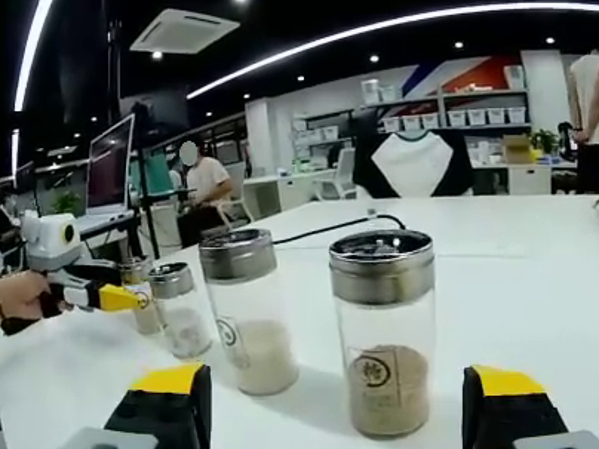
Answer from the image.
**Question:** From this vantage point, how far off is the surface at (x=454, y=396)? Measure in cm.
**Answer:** 17.4 cm

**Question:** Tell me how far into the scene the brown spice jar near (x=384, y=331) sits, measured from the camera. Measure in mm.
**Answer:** 140 mm

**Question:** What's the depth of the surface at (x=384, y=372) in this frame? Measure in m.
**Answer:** 0.144 m

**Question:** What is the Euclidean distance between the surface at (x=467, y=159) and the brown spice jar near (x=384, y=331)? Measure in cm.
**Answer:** 112.0 cm

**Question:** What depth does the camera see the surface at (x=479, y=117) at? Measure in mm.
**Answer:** 3952 mm

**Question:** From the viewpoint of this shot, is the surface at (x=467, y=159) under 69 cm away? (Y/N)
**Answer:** N

